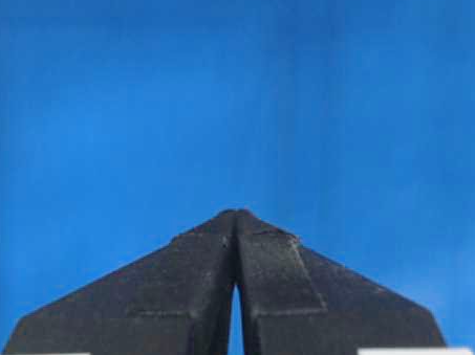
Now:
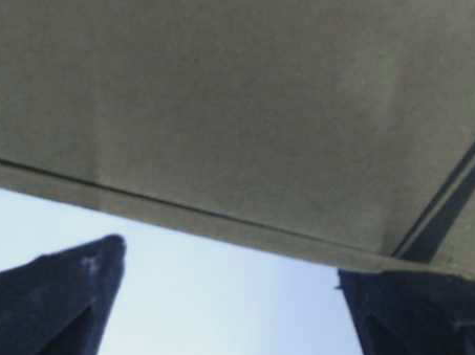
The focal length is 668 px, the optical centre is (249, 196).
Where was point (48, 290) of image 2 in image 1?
on the gripper
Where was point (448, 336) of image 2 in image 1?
on the gripper
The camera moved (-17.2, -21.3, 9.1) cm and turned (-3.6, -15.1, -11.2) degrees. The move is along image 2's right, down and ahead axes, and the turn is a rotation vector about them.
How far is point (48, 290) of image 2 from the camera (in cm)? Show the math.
In image 1: it moves with the camera, so can't triangulate
Depth by eye ≈ 11.1 cm
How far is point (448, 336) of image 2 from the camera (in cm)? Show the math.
In image 1: it moves with the camera, so can't triangulate
Depth by eye ≈ 9.5 cm
